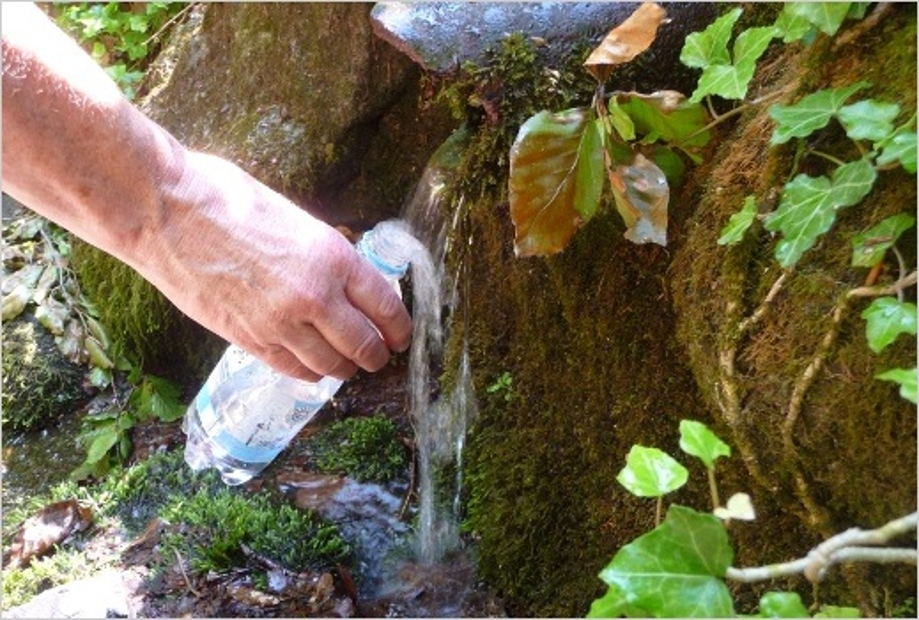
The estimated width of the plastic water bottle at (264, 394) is 6.5 cm.
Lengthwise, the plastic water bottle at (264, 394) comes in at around 19.5 cm.
